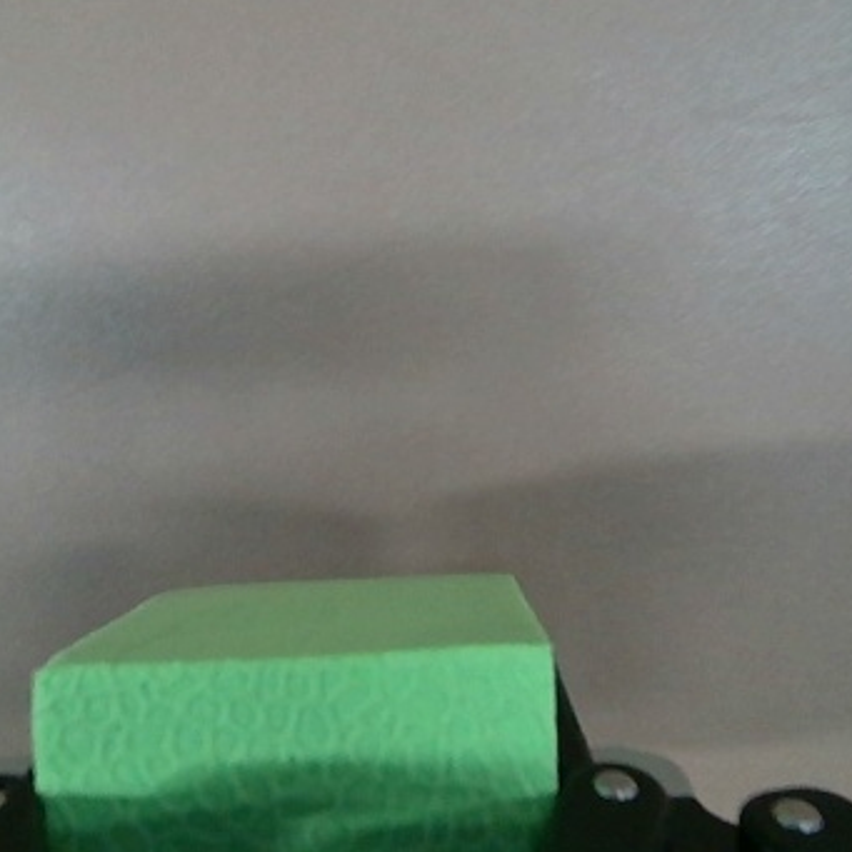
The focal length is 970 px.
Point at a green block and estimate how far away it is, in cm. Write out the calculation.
Position in the image: (293, 755)
Opposite edges: (37, 765), (554, 750)
Span in pixels = √((554 − 37)² + (765 − 750)²) = 517 px
Real span ≈ 5.8 cm
Depth = focal length × real span / span in pixels = 970 × 5.8 / 517 = 10.9 cm
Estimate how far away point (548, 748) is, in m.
0.11
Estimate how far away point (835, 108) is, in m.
0.20
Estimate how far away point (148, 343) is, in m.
0.23
